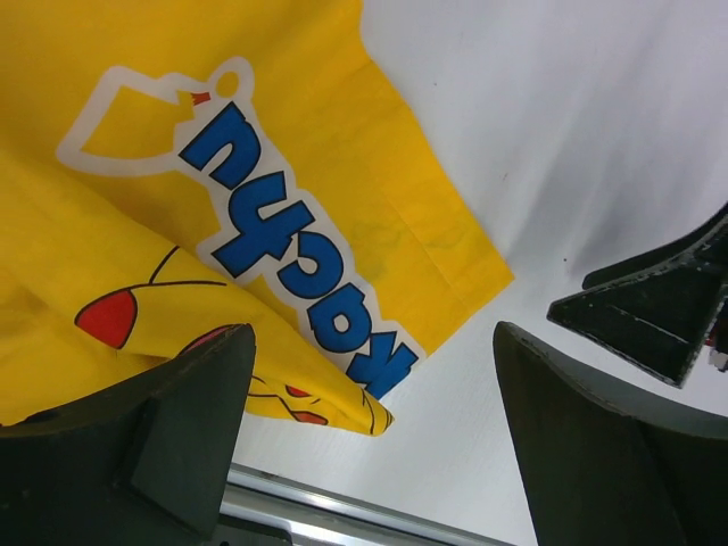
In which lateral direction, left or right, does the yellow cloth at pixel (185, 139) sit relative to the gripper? Left.
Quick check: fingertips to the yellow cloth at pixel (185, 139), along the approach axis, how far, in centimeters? 15 cm.
